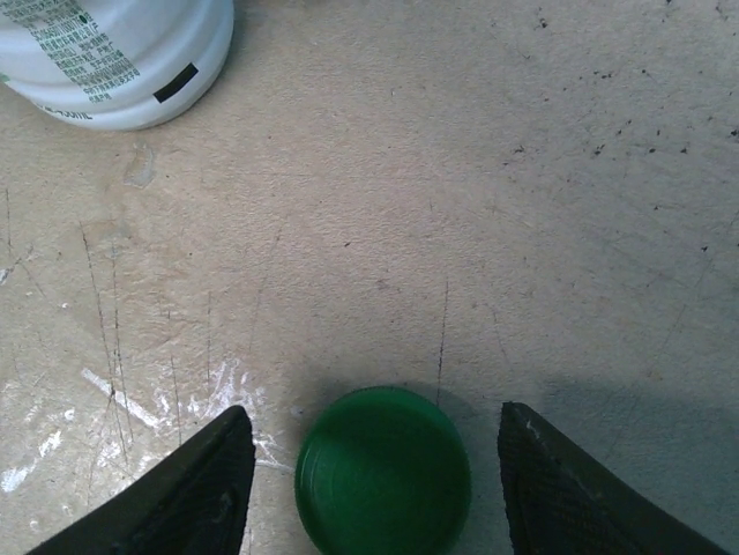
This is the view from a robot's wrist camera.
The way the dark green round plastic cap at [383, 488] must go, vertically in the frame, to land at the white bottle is up.
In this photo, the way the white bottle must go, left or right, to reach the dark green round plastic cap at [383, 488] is right.
